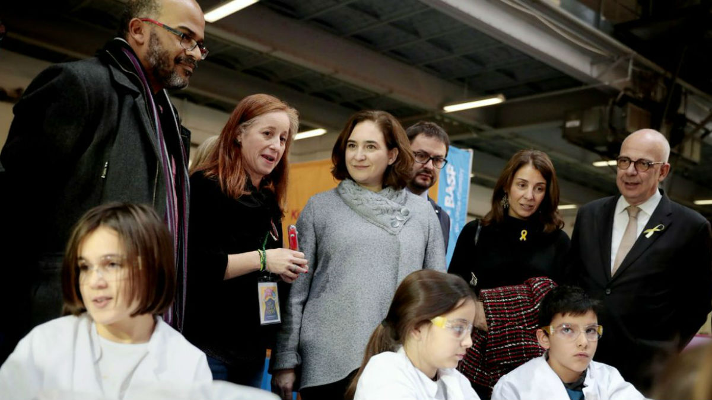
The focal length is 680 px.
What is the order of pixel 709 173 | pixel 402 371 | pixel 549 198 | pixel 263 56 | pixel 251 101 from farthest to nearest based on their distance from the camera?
pixel 709 173, pixel 263 56, pixel 549 198, pixel 251 101, pixel 402 371

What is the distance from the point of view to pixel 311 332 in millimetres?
2316

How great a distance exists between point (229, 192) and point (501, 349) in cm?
124

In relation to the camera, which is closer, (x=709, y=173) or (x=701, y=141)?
(x=701, y=141)

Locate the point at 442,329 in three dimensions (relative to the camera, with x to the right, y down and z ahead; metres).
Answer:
(0.27, 0.41, 2.12)

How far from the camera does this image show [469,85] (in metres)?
9.48

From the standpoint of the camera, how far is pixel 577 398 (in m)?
2.65

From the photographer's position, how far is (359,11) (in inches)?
285

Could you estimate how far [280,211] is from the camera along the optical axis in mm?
2457

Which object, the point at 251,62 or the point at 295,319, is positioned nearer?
the point at 295,319

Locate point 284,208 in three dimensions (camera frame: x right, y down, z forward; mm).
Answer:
(-266, 33, 2516)

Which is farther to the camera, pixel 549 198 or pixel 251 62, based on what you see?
pixel 251 62

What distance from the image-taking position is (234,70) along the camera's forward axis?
29.9ft

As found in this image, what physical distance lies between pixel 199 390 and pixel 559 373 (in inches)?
69.9

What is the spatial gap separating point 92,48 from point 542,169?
641cm

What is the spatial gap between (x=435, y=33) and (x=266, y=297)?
593cm

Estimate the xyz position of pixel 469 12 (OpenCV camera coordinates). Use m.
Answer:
(1.02, -1.70, 6.13)

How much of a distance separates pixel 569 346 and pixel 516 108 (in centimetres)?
757

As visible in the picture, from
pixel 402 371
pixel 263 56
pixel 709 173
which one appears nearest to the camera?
pixel 402 371

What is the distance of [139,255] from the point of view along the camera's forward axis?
1.52 metres

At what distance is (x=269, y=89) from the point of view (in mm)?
9469

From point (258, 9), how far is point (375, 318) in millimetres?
5464

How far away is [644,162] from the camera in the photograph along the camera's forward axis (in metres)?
2.96
